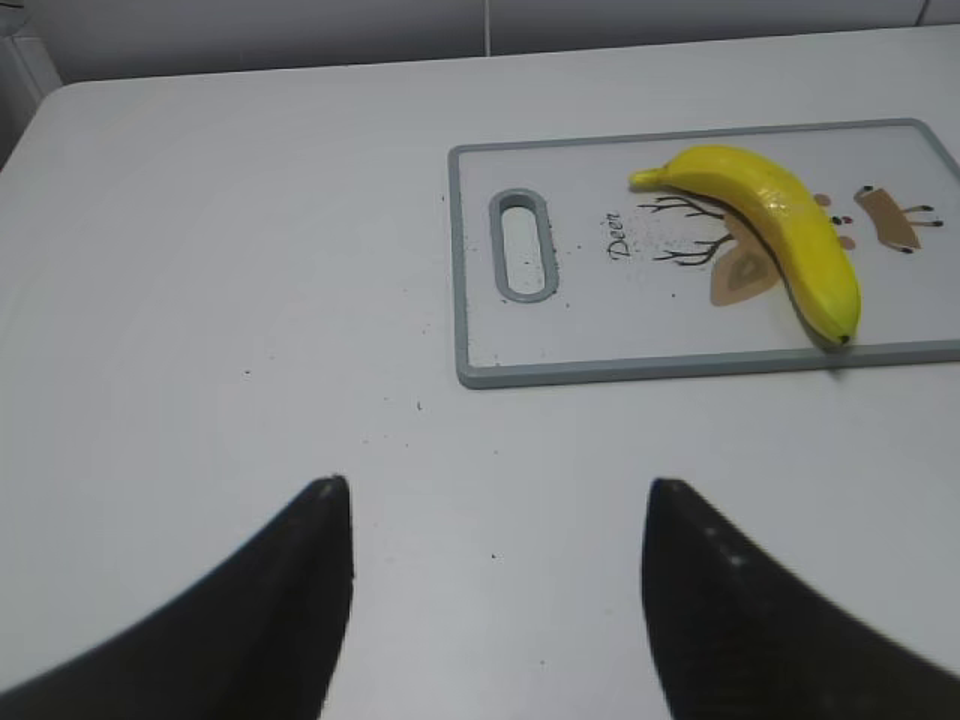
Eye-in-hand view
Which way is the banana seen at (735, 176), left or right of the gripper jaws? right
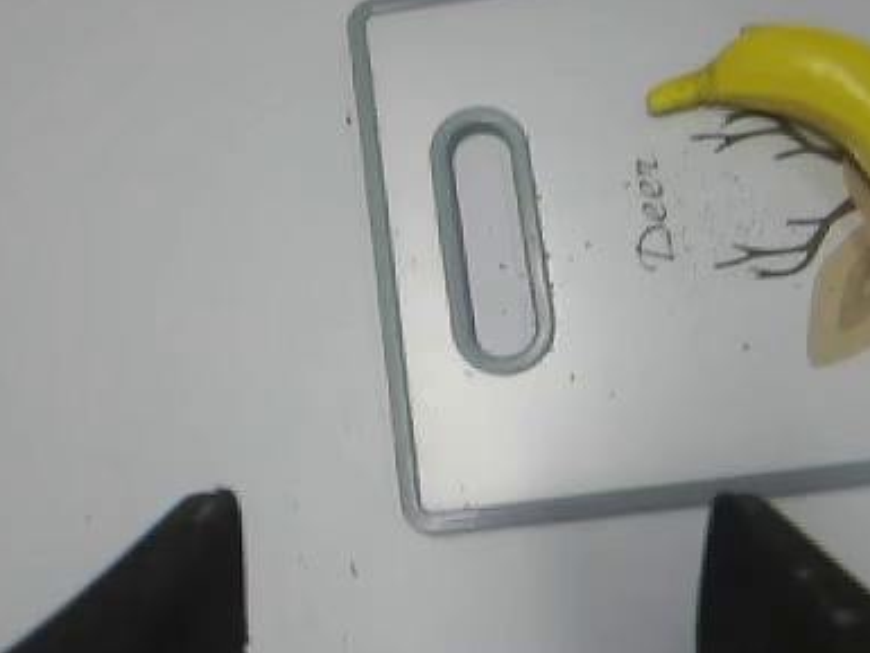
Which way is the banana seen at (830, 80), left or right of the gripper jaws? right
